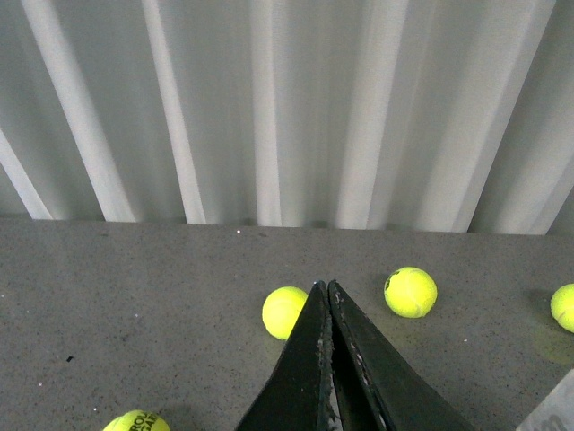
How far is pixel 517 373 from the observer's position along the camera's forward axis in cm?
43.5

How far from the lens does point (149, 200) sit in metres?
0.681

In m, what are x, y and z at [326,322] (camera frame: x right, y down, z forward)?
(0.009, 0.023, 0.081)

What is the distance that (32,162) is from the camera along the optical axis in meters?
0.606

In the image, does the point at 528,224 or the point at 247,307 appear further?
the point at 528,224

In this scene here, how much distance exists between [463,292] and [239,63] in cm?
48.3

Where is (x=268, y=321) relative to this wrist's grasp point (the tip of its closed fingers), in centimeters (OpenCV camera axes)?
(-3.1, 10.4, 34.3)

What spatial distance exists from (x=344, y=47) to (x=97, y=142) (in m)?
0.411

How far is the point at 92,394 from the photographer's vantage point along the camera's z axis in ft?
1.309

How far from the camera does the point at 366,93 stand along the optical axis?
0.531 meters

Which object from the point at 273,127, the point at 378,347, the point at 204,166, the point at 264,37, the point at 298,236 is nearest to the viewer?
the point at 378,347

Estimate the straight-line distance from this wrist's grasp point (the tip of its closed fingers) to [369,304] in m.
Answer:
0.449

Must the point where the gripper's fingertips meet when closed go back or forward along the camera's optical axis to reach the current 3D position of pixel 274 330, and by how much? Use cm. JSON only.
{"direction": "forward", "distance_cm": 34.0}

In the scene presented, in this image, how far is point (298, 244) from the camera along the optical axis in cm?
64.4

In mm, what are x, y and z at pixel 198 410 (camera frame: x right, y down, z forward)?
(-96, 207, 387)

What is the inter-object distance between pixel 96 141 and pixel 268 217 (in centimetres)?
31.5

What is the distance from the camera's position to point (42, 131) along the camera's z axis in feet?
1.956

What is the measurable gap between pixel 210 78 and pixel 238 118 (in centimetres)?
7.4

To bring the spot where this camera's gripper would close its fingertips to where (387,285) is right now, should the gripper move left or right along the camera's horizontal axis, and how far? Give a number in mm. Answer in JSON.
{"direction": "right", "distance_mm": 132}

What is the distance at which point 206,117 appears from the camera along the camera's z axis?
0.562 meters

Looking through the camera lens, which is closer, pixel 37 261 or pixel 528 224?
pixel 37 261

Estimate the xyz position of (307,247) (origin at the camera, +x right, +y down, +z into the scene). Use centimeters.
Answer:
(3.6, 4.7, 63.7)

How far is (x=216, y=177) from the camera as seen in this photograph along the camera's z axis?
0.632 m

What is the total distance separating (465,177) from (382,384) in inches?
23.79

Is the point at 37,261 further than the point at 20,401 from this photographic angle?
Yes

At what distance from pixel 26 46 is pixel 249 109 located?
1.104 feet

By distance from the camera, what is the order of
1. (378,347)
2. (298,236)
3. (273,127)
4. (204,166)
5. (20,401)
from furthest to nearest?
(298,236)
(204,166)
(273,127)
(20,401)
(378,347)
